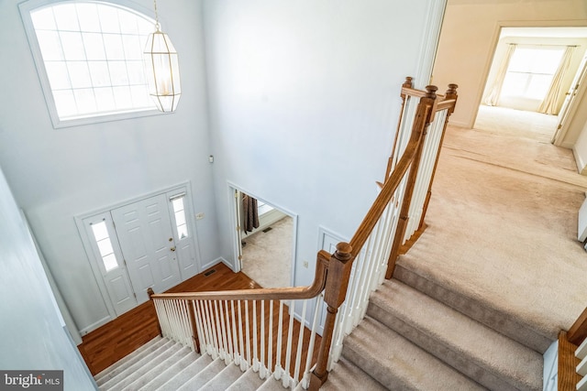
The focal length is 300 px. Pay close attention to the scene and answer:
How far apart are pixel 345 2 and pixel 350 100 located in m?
1.00

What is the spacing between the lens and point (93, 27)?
157 inches

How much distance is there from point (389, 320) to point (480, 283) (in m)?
0.66

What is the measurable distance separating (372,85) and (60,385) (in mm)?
3298

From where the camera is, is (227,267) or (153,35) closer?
(153,35)

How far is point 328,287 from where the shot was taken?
4.58 feet

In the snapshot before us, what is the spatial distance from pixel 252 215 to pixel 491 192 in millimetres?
5125

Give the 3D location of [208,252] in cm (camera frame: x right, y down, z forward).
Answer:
(-182, 122, 643)

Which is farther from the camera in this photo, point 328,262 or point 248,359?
point 248,359

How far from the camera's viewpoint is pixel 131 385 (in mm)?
3061

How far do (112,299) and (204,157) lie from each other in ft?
9.65

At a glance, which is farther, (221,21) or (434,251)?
(221,21)

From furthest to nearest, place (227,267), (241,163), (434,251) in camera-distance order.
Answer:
(227,267) → (241,163) → (434,251)

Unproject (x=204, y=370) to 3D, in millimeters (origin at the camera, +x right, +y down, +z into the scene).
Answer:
(-835, 1636, 2805)

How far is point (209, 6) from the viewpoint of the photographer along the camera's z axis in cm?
463

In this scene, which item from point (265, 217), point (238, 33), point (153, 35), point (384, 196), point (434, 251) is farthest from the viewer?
point (265, 217)

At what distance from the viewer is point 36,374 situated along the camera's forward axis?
0.69m

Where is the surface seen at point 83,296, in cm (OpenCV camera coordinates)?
(-334, 161, 478)

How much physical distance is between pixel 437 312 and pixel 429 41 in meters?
2.34

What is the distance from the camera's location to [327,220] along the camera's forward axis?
4.19 meters

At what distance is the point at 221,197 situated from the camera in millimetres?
5977

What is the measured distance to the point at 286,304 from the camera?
5344mm

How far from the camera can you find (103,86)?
429cm
